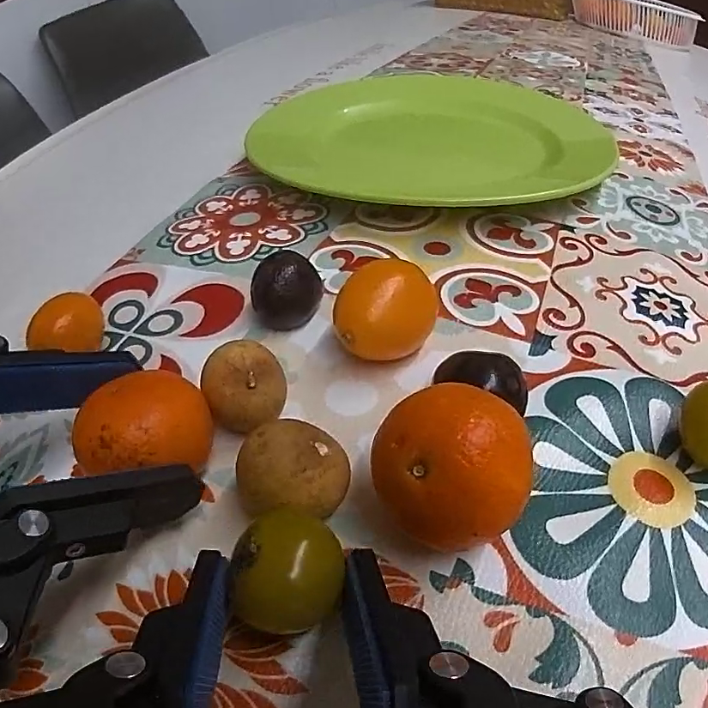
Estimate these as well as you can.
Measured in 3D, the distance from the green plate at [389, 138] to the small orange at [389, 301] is 19 cm.
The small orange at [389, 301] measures 3 cm across.
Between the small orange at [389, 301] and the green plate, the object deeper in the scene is the green plate.
